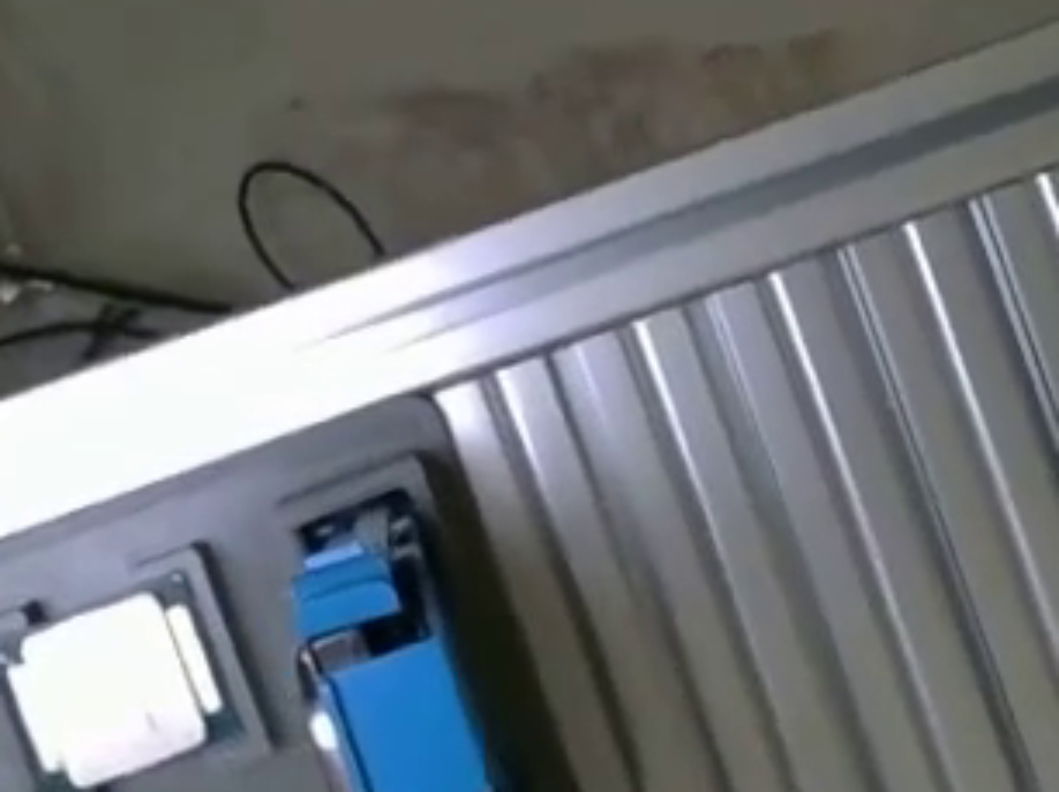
Can I get the width of the square silver processor chip at (112, 686), in centimetres? Tell me briefly.
=> 5cm
distance from camera to the square silver processor chip at (112, 686), in centimetres? Tell me briefly.
=> Close to 35cm.
